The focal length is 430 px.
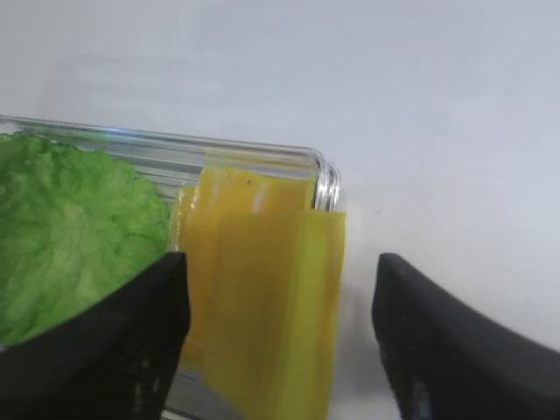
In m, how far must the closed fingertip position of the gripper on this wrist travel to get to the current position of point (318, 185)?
0.056

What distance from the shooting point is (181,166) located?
244mm

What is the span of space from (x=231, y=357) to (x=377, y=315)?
0.303ft

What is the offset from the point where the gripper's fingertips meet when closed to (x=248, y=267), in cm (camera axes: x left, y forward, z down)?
(1.5, 6.7, 0.6)

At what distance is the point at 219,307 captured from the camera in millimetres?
199

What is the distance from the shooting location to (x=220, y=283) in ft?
0.658

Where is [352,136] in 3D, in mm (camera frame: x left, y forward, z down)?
(-38, 233, -33)

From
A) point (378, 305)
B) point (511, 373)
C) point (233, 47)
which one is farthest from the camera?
point (233, 47)

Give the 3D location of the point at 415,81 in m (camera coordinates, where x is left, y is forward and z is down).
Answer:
(-0.069, 0.225, -0.060)

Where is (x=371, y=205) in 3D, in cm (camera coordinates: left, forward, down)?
(-4.7, 22.5, 0.4)

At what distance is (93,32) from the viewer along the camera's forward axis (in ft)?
0.987

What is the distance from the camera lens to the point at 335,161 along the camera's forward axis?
0.234 m

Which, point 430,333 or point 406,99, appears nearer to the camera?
point 430,333

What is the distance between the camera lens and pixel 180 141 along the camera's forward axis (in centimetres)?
25.3

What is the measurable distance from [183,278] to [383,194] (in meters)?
0.137

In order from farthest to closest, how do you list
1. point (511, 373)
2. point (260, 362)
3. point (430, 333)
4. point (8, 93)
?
point (8, 93)
point (260, 362)
point (430, 333)
point (511, 373)

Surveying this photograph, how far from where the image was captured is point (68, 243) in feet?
0.796

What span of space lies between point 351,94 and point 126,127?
0.148 meters

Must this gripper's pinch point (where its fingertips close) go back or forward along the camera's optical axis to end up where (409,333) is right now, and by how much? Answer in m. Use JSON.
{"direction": "back", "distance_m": 0.028}

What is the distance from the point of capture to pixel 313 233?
0.548 ft

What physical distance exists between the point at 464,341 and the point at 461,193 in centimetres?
15.2

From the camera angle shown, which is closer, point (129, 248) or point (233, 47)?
point (129, 248)

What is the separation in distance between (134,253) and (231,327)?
0.078 metres

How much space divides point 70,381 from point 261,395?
0.128 m

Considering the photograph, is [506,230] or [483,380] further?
[506,230]

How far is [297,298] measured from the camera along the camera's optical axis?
0.167m

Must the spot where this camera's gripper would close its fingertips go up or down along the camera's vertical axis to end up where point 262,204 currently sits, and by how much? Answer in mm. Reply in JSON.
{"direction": "up", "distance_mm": 22}
